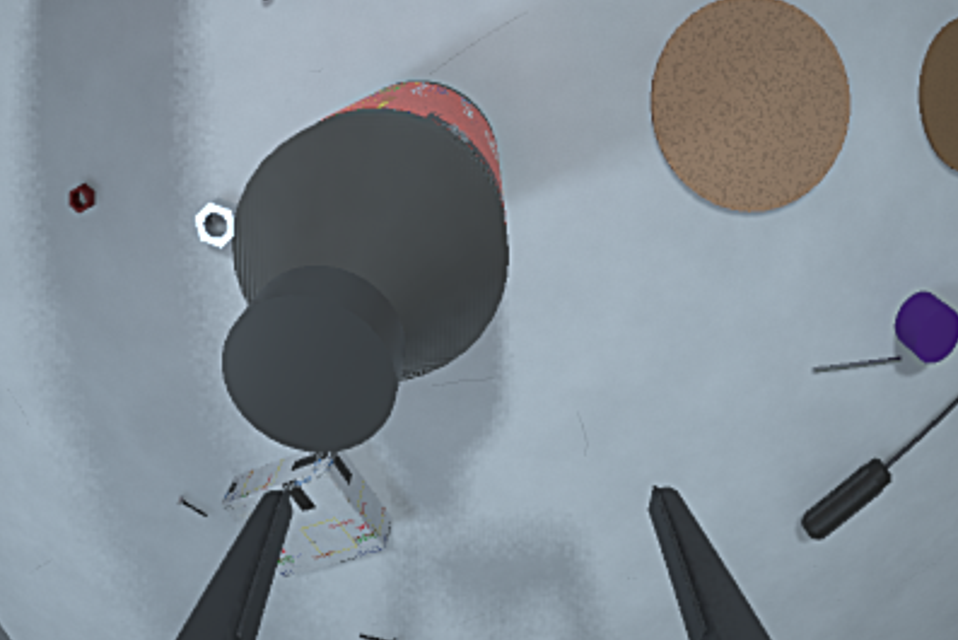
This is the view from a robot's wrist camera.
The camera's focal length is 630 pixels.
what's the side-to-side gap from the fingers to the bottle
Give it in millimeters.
Left by 18mm.
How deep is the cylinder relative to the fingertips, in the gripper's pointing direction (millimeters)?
About 146mm.
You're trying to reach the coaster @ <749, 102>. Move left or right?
Right.
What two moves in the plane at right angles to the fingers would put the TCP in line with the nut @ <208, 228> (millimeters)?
Left by 123mm; up by 6mm.
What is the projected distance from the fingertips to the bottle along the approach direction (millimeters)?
About 19mm.
